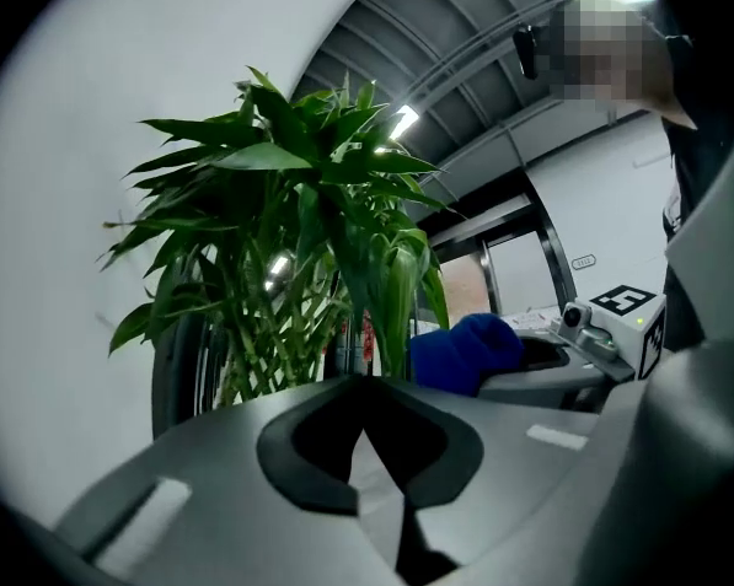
The scene depth at the spot at pixel <395, 216> is 462 mm.
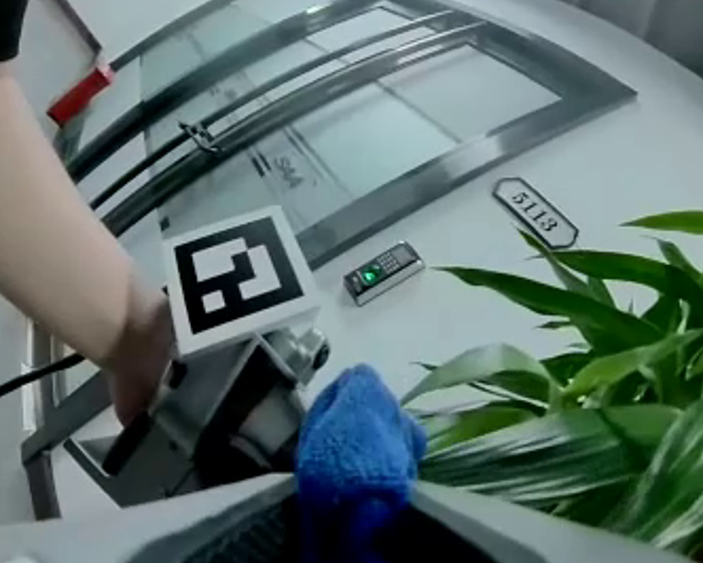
The scene depth at the spot at pixel <164, 223> is 1216 mm.
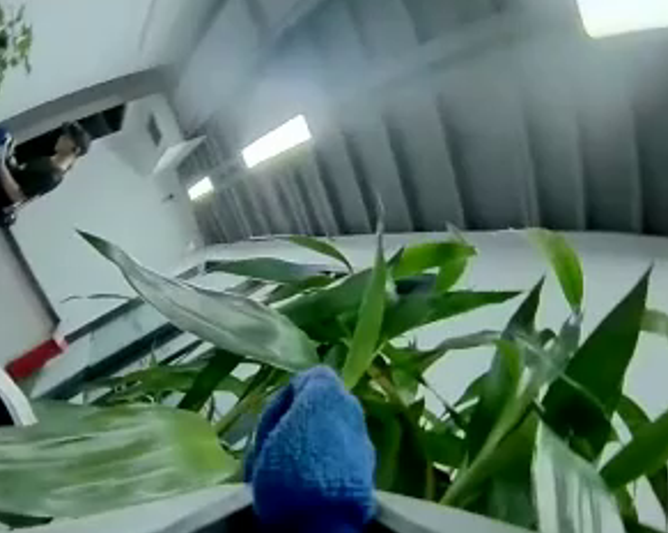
The scene depth at the spot at pixel <88, 76> is 3201 mm.
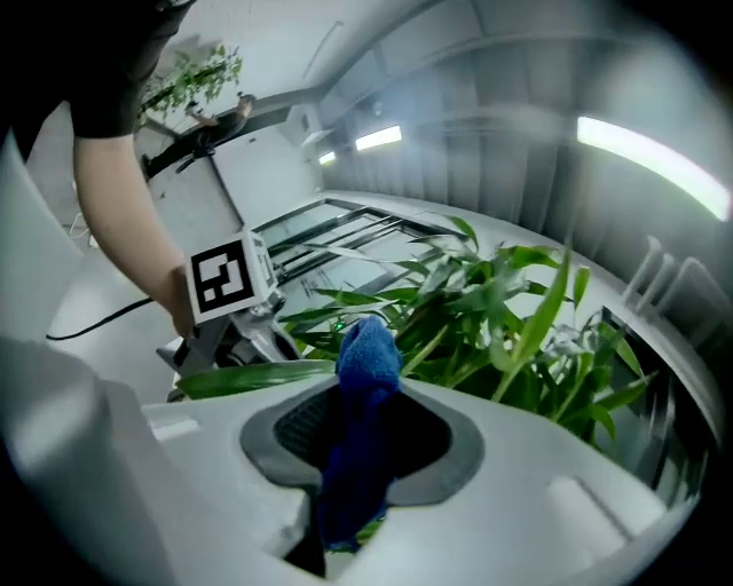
The scene depth at the spot at pixel <357, 287> is 1242 mm.
